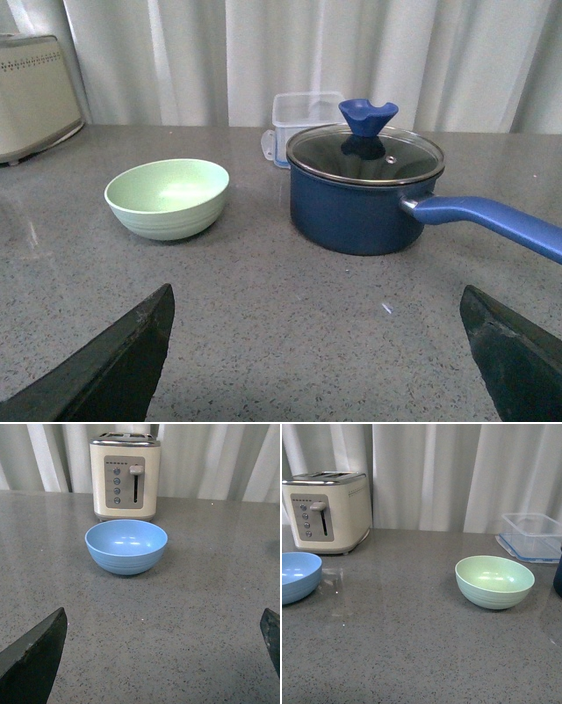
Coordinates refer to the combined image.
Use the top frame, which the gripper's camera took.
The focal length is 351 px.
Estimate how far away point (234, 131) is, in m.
0.71
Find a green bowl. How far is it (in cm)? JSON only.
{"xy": [168, 198], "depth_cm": 43.8}
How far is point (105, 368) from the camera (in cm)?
6.8
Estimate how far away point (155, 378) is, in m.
0.09
